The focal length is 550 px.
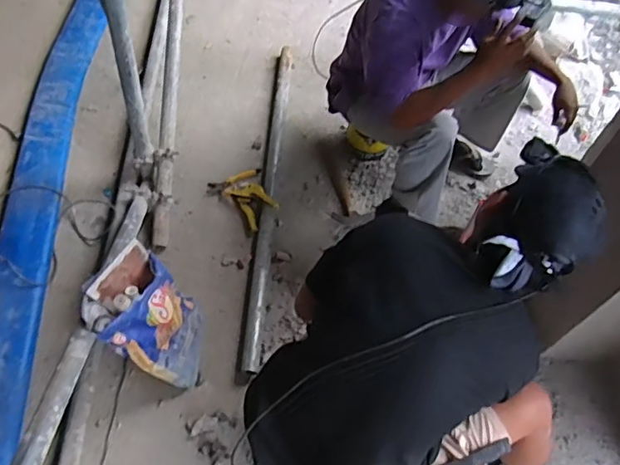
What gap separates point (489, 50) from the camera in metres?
1.25

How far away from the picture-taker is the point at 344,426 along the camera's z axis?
3.043 ft

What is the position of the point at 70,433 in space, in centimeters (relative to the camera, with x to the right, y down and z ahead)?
(-58.0, 48.8, 131.9)

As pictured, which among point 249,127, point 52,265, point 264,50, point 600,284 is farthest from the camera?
point 264,50

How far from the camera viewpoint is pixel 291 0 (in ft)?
8.27

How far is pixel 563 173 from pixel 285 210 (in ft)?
3.31

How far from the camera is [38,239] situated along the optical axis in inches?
63.89

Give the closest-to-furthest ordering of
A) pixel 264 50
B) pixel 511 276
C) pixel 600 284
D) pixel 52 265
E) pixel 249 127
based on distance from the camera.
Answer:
pixel 511 276 → pixel 600 284 → pixel 52 265 → pixel 249 127 → pixel 264 50

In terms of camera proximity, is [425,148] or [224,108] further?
[224,108]

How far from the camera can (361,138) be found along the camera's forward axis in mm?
1944

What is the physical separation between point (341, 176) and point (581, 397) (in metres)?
1.00

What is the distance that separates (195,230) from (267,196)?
0.26 meters

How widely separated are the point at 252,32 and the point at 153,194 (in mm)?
995

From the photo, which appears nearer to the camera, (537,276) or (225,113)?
(537,276)

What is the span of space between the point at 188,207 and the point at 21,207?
19.57 inches

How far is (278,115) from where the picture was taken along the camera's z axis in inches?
79.37

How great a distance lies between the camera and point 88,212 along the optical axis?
171.1cm

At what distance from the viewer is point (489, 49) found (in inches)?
49.27

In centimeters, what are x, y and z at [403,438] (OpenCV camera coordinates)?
(15.8, 34.8, 92.1)

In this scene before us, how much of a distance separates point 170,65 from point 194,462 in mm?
1220

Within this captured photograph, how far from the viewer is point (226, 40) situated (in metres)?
2.27

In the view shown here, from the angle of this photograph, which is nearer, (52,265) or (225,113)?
(52,265)

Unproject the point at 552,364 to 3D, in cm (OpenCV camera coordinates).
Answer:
(69.9, 38.0, 157.3)
